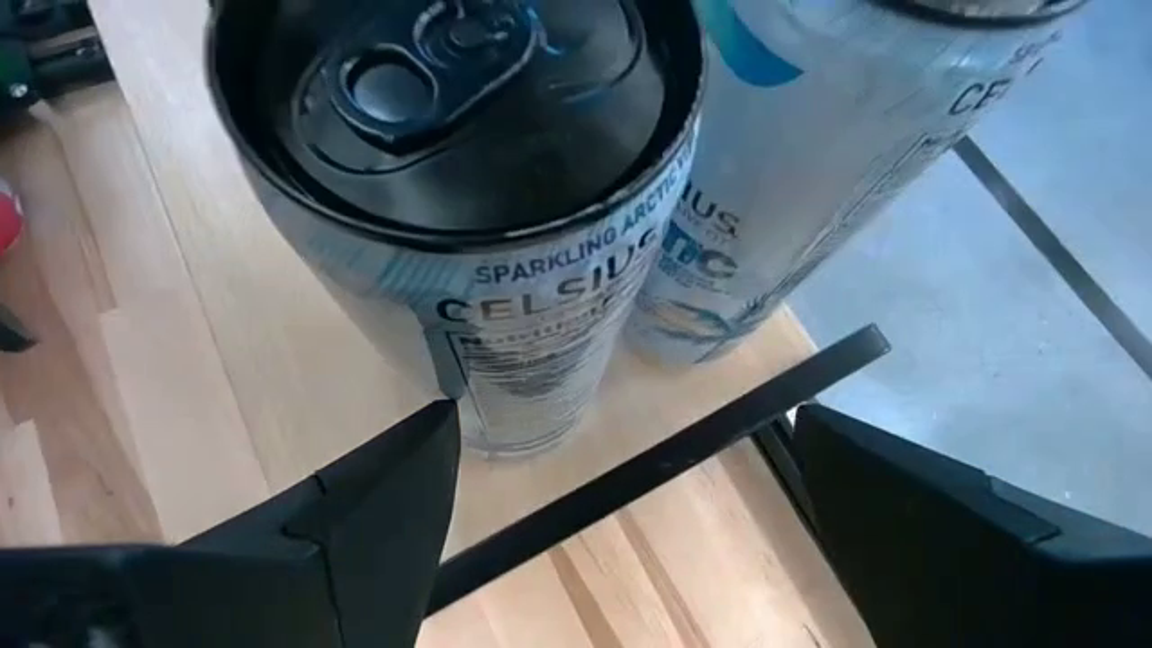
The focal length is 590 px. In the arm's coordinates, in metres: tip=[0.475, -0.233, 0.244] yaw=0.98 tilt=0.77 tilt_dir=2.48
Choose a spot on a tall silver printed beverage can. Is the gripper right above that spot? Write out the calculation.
Tall silver printed beverage can: pixel (854, 81)
Going straight down, the gripper lands at: (606, 478)
Error right in the image ~ 0.023 m
Error up in the image ~ 0.036 m
Image right, in the arm's axes = (cos(yaw), sin(yaw)) = (cos(0.98), sin(0.98)) = (0.557, 0.830)
Image up, in the arm's axes = (-sin(yaw), cos(yaw)) = (-0.830, 0.557)
Move = error right * image right + error up * image up = 0.023 * (0.557, 0.830) + 0.036 * (-0.830, 0.557) = (-0.017, 0.039) m
Target = tip + move = (0.475, -0.233) + (-0.017, 0.039) = (0.458, -0.194) m
Distance to move = sqrt((-0.017)**2 + 0.039**2) = 0.043 m
Lined up (within 0.02 m)? 0.043 >= 0.02, so no
